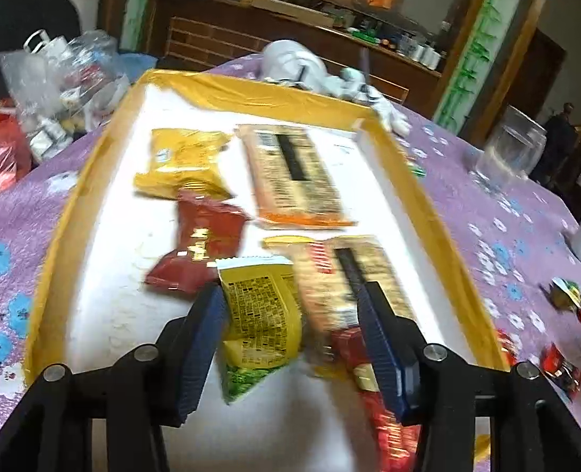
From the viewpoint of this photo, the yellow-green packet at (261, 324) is 132 mm away.
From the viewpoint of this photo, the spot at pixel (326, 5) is 1099 mm away.
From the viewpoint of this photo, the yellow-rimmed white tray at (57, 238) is 122 mm away.
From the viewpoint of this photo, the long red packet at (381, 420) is 129 mm away.
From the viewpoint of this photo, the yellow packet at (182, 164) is 197 mm away.
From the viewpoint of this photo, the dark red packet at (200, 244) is 172 mm away.
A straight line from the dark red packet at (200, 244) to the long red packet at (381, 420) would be 128 mm long.
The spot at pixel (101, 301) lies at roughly 150 mm from the camera.
